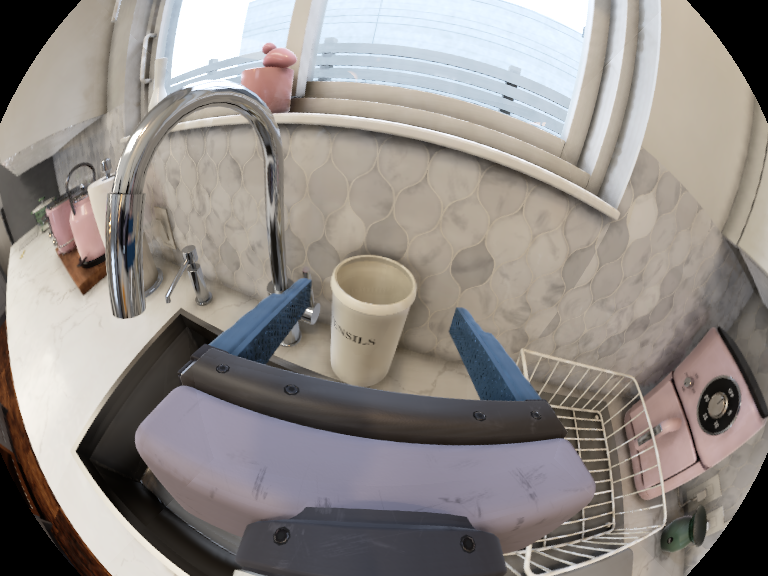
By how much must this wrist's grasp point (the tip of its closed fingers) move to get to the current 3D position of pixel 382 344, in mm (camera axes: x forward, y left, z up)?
(120, 1, -59)

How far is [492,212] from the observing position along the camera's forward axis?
0.288 meters

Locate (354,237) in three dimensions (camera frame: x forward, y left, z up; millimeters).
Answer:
(361, 43, 74)

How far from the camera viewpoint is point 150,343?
345mm

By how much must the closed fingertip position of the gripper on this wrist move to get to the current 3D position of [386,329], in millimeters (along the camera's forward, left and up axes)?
(101, -4, -36)

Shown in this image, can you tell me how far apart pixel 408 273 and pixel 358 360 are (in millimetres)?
140

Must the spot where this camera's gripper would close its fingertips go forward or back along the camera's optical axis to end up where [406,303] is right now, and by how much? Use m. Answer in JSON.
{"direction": "forward", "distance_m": 0.087}

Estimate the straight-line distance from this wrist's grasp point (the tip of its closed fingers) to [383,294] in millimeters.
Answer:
185

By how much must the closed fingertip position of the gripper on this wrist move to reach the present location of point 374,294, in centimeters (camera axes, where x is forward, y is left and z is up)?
(19.1, 1.4, 0.5)

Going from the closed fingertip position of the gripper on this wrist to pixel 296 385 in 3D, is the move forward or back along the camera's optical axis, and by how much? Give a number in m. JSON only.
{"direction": "back", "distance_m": 0.139}

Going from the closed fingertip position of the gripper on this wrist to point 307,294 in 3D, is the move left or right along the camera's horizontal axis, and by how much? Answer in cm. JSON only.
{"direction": "left", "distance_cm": 5.9}

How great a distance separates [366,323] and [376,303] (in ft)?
0.378

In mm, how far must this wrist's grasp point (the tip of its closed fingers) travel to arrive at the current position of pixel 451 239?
170

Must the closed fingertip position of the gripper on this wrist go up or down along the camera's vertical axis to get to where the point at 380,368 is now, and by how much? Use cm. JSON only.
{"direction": "down", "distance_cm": 10.7}

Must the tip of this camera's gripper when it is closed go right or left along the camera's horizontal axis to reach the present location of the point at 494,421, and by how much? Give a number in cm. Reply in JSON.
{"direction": "right", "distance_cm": 3.6}

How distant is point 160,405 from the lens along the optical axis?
0.139 ft

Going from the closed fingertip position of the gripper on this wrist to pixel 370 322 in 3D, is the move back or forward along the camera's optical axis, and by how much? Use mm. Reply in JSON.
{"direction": "forward", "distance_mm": 86}

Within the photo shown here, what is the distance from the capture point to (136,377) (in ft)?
0.994

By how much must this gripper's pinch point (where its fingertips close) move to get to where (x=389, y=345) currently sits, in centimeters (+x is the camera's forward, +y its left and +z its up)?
(13.1, -0.9, -6.3)

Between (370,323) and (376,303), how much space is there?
0.378ft
